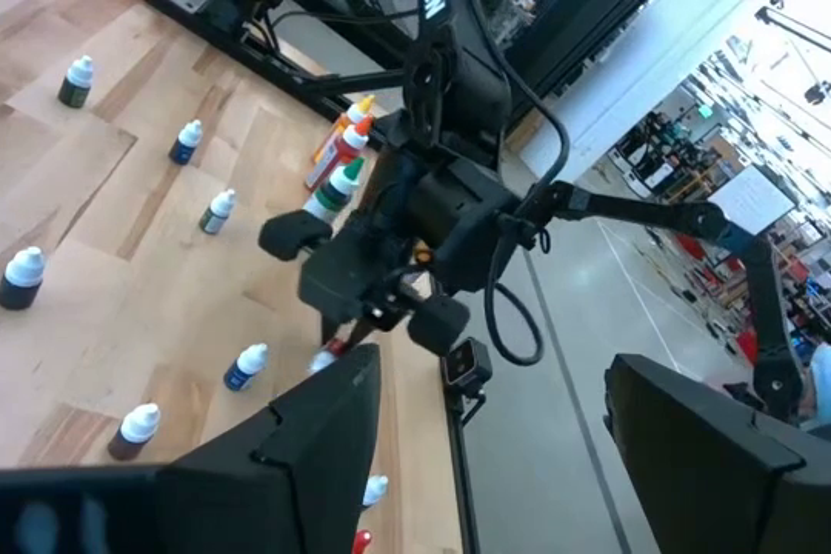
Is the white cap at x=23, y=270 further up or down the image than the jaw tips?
up
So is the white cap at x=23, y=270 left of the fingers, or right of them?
left
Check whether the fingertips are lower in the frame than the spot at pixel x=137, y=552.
no
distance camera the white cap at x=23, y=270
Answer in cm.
28.9
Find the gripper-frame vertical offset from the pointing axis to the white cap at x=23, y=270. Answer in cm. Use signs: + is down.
3.7
